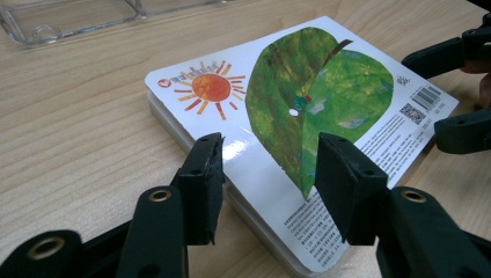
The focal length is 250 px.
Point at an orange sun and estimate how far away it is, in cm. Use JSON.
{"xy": [213, 86], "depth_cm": 15.2}
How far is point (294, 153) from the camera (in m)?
0.127
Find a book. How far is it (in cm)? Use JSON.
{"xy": [303, 82], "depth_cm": 16.7}
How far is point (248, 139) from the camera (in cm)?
13.4
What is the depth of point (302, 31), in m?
0.202
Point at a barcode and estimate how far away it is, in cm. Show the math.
Pixel: (426, 96)
Edge pixels: (420, 90), (434, 104)
Apparent size = √((434 - 420)² + (104 - 90)²) = 20 px
Actual size ≈ 1.3 cm
Distance from the camera = focal length · actual size / apparent size = 250 · 1.3 / 20 = 16.2 cm
